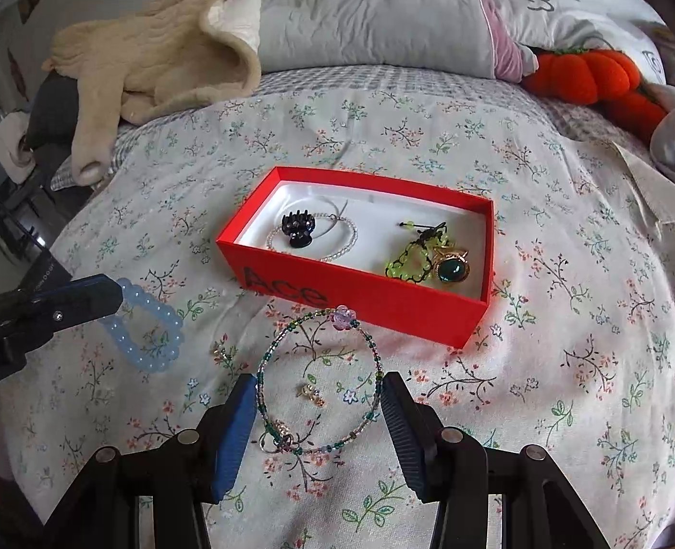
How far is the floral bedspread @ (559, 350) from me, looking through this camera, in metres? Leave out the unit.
0.166
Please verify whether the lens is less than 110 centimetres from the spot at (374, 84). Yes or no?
yes
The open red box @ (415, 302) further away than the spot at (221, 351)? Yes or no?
no
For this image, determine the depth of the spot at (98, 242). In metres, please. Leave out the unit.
0.328
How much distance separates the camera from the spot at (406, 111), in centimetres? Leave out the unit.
37.3
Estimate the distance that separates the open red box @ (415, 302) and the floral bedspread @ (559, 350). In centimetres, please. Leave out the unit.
12.4
